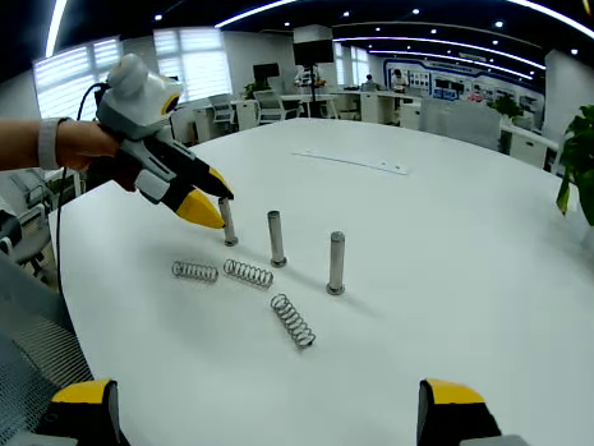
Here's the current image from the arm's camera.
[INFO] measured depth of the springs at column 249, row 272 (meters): 0.26
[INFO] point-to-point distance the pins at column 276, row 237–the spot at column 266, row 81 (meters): 5.42
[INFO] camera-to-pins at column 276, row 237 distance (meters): 0.26
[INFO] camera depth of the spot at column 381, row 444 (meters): 0.12
